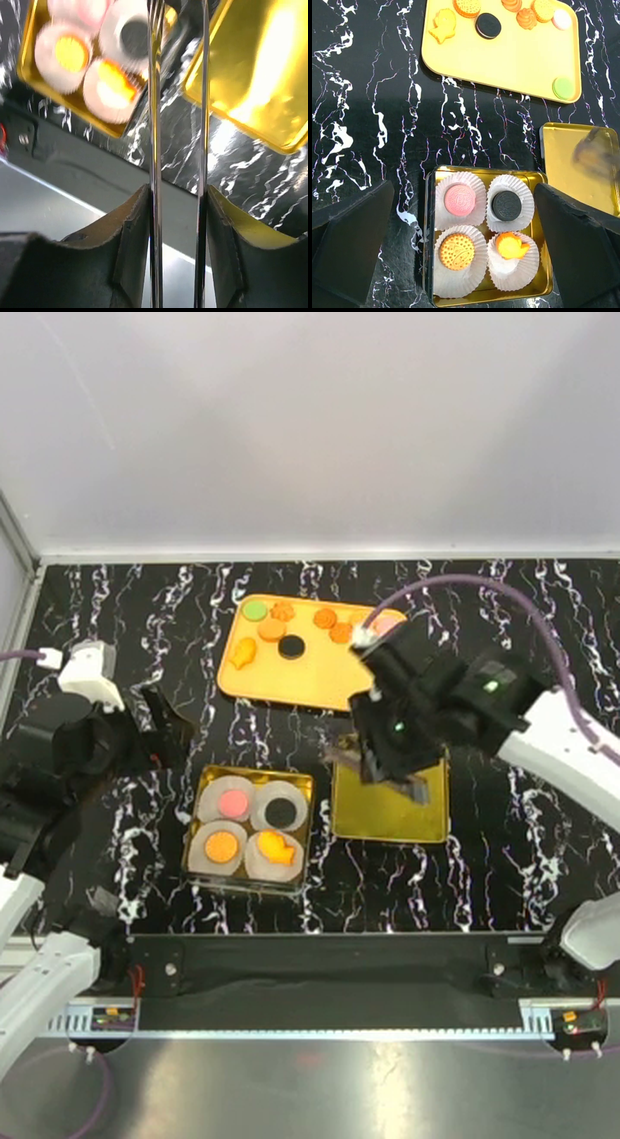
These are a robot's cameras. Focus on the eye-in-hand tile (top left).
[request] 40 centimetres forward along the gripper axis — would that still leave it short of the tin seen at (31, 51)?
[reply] no
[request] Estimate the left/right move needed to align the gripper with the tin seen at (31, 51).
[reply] left 19.8 centimetres
